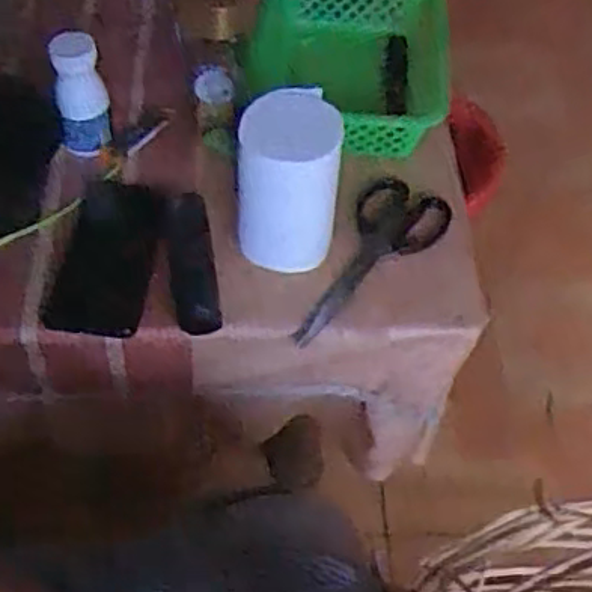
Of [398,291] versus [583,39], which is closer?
[398,291]

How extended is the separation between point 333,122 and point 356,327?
0.17 m

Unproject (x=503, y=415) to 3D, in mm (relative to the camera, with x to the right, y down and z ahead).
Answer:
(276, 158, 1142)

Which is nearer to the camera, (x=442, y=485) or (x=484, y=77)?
(x=442, y=485)

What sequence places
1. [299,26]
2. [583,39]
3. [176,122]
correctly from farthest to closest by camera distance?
[583,39] → [299,26] → [176,122]

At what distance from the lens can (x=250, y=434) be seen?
783 mm

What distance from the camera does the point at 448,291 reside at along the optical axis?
705mm

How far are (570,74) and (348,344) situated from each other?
119.7 cm

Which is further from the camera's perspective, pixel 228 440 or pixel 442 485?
pixel 442 485

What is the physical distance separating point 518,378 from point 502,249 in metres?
0.27

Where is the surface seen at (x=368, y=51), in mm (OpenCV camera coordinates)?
(79, -268, 935)

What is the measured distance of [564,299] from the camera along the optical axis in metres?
1.26

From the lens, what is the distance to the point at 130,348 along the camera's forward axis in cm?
67.9

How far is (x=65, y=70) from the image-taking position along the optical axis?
0.72m

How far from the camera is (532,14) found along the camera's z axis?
1.70 meters

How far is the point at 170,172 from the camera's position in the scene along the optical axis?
2.546 ft

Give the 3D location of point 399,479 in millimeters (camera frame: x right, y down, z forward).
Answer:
(131, 233, 1083)

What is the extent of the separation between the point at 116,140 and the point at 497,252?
73.5 centimetres

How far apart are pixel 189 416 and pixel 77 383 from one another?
103 mm

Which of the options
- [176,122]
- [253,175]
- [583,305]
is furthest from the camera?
[583,305]

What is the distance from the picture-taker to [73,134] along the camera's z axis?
77.4cm

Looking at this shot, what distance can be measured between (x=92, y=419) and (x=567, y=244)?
2.795 ft

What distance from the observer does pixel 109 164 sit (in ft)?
2.53
